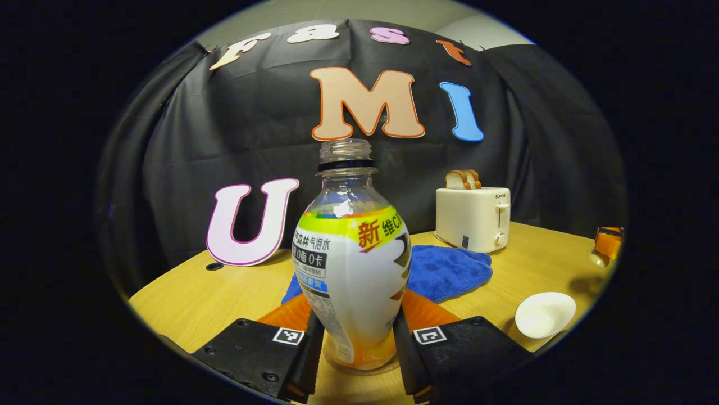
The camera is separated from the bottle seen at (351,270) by sixty-nine millimetres.
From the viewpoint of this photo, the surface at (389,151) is five hundred ninety-four millimetres away.
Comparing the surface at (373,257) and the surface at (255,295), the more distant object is the surface at (255,295).
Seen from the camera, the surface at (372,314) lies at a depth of seventy-six millimetres.
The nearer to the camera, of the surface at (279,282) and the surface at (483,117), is the surface at (279,282).
